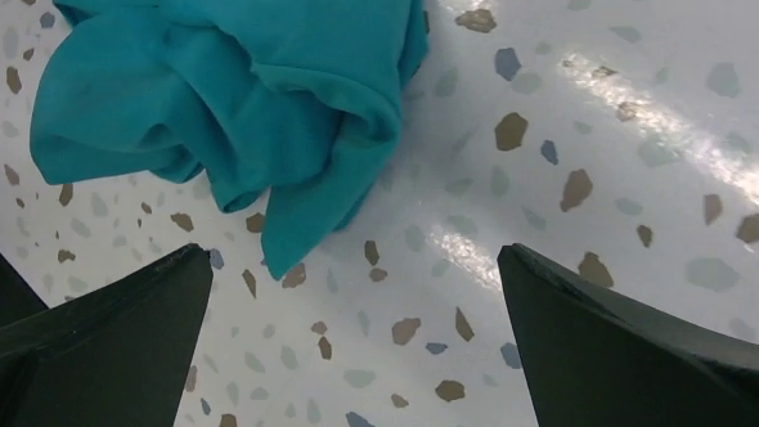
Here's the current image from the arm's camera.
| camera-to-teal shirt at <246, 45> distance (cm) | 17.9 |
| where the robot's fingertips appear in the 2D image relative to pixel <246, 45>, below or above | below |
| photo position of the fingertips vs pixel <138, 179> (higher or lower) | lower |
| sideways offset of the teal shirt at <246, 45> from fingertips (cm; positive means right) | -3.8 |
